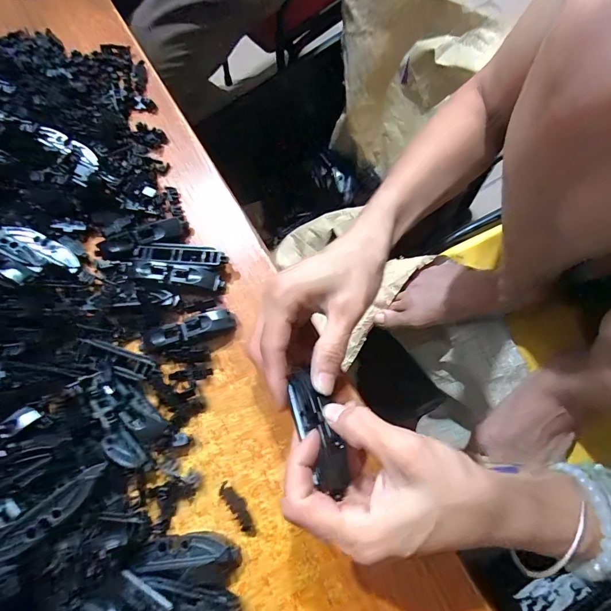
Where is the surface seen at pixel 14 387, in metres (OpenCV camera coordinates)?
(-0.226, 0.064, 0.279)

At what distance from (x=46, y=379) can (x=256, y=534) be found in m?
0.20

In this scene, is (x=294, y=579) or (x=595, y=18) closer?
(x=595, y=18)

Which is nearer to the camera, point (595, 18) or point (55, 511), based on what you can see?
point (595, 18)

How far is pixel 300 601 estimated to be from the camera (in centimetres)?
23.7

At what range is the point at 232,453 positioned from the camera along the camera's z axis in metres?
0.27

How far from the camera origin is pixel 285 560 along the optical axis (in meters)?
0.24

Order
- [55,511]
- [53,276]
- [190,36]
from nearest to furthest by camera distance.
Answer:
1. [55,511]
2. [53,276]
3. [190,36]

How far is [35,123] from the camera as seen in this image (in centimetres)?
33.4

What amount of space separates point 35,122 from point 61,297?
17.3 centimetres

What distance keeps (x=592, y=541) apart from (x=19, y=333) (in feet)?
1.34

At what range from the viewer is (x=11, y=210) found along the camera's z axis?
1.050 feet

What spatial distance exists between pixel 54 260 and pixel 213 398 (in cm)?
18.3

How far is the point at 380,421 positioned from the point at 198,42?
2.216 feet

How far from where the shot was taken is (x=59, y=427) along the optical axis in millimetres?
269

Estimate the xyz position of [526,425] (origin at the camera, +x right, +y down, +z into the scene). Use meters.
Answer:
(0.242, 0.131, 0.395)

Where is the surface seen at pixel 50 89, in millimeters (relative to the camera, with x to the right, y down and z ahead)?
(-258, -218, 364)

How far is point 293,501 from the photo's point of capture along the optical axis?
17.5 cm

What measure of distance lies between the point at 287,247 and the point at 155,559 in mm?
567

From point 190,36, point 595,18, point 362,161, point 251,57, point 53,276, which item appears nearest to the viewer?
point 595,18

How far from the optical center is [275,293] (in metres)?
0.22

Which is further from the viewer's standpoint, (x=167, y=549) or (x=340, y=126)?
(x=340, y=126)

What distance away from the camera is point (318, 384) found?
0.707ft
